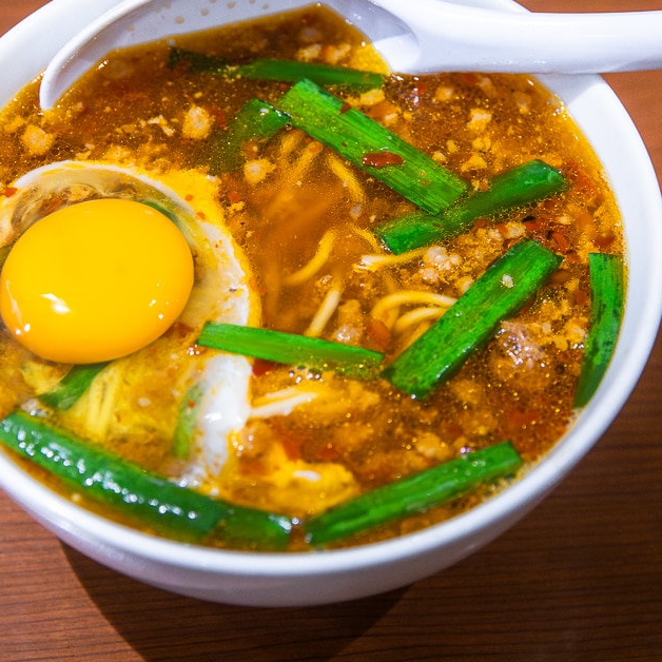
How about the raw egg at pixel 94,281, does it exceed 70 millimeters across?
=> Nope
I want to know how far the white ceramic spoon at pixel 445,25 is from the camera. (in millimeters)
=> 264 millimeters
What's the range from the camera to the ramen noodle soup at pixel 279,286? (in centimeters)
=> 27.1 centimeters
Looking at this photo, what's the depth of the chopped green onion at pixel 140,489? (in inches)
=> 9.2 inches
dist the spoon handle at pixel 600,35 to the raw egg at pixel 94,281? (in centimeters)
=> 12.1 centimeters
